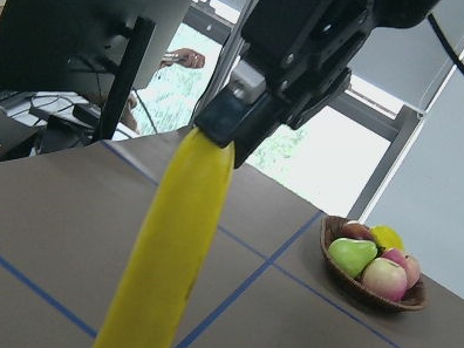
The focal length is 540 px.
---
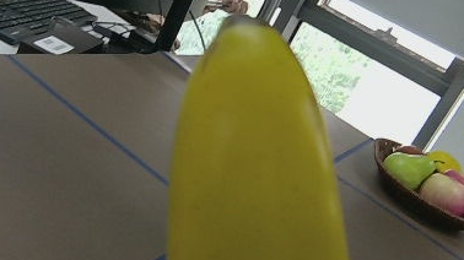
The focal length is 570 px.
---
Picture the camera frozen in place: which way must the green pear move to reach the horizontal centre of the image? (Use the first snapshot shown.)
left

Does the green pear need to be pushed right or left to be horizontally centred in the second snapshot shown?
left

